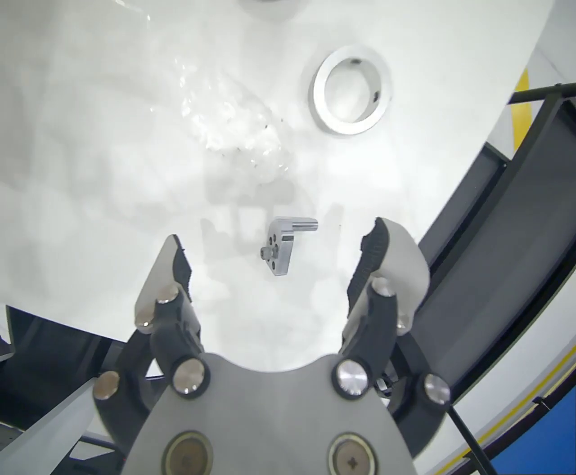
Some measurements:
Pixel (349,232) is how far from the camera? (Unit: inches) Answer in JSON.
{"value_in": 7.0}
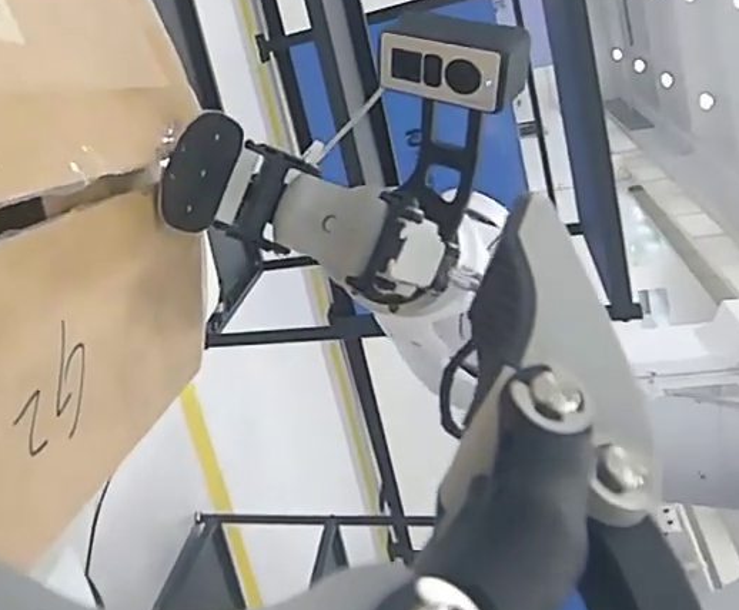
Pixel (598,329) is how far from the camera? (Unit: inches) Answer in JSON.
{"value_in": 4.2}
